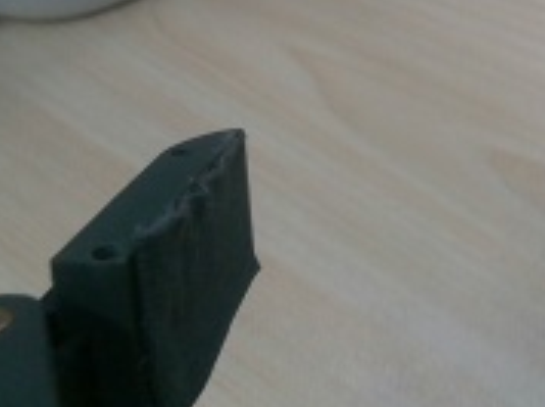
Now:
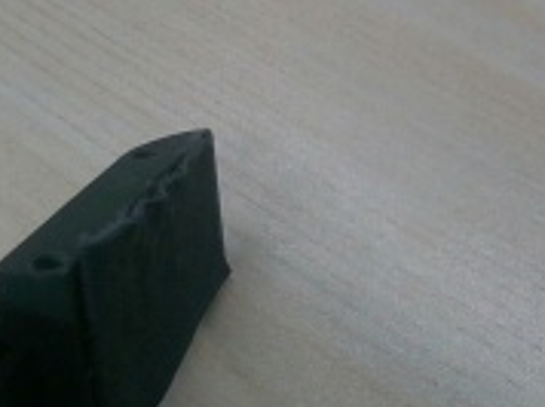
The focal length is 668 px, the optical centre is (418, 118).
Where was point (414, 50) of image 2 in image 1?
[452, 384]
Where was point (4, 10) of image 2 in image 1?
hidden
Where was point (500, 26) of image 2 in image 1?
[518, 363]
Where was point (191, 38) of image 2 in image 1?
[280, 369]
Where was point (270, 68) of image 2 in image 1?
[341, 399]
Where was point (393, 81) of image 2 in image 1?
out of view
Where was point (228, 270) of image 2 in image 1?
on the gripper
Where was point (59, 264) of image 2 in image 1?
on the gripper
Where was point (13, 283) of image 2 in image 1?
on the gripper
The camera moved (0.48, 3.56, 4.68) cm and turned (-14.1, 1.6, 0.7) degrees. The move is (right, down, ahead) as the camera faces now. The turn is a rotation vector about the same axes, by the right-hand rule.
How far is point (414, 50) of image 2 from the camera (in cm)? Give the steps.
Same point in image 1: (452, 384)
Lens distortion: small
Corrected for the turn = (452, 384) rotated by (14.1, -1.6, -0.7) degrees = (434, 207)
Shift in y = 207 - 50 = 157 px
Pixels from centre = 207 - 118 = 89 px
Depth = (focal length * move down - pixels from centre * move ahead) / shift = (668 * 3.56 - 89 * 4.68) / 157 = (2378.08 - 416.52) / 157 = 1961.56 / 157 = 12.5 cm
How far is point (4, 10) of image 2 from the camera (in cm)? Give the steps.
Same point in image 1: hidden, so can't triangulate
Depth by eye ~ 12.8 cm
